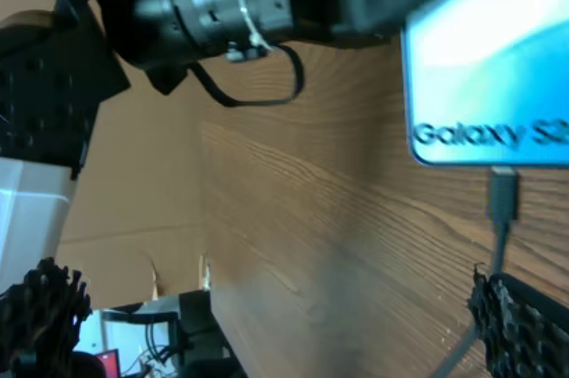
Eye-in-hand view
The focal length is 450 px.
**By how much, and which way, is the phone located at [511, 39] off to the side of the gripper? In centimetres, please.**
Just about 8.7 cm to the right.

**Ignoring left-right and up-down, how far ahead of the fingers along the gripper's axis is the phone located at [511, 39]? In centimetres, please.**
Roughly 10.3 cm.

**To center the gripper's aim on the phone located at [511, 39], which vertical direction in the camera picture?**
Head up to aim at the phone located at [511, 39].

